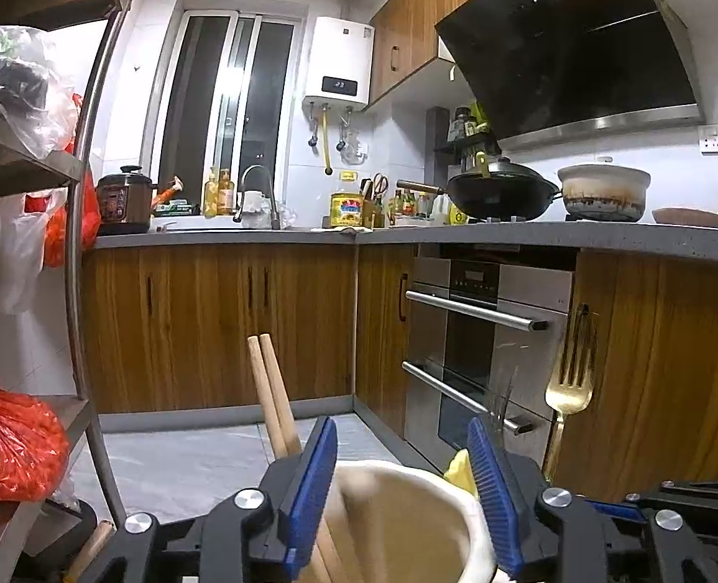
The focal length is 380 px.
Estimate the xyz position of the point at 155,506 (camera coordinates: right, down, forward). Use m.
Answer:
(-0.639, 0.617, 0.902)

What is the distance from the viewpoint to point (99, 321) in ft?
4.056

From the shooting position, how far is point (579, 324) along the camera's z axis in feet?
1.867

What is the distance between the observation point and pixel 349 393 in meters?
1.641

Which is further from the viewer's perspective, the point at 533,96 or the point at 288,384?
the point at 288,384

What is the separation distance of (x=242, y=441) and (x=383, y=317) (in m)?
0.726

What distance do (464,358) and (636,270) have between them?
50.6 centimetres

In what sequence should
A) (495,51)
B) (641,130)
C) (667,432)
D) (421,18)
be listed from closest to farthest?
(667,432) < (641,130) < (495,51) < (421,18)

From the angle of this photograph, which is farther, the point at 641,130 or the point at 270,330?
the point at 270,330

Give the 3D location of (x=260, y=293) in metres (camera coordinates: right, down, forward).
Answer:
(-0.383, 0.001, 1.461)

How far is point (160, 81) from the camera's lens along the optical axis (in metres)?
1.717

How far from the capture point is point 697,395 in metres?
0.355

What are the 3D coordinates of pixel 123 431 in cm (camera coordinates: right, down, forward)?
(-99.9, 53.8, 129.5)

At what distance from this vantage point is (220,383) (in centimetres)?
143.6

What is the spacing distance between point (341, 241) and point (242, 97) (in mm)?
1226

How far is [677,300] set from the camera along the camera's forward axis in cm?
39.8

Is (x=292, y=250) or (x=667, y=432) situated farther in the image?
(x=292, y=250)

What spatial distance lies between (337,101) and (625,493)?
2.085 meters

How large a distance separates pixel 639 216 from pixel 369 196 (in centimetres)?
140.5

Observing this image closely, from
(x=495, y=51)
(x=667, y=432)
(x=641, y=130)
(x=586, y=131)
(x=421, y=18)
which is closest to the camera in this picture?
(x=667, y=432)

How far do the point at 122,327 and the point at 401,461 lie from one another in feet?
3.811

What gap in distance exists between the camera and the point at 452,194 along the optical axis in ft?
3.886

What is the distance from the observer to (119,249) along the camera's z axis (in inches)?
48.72
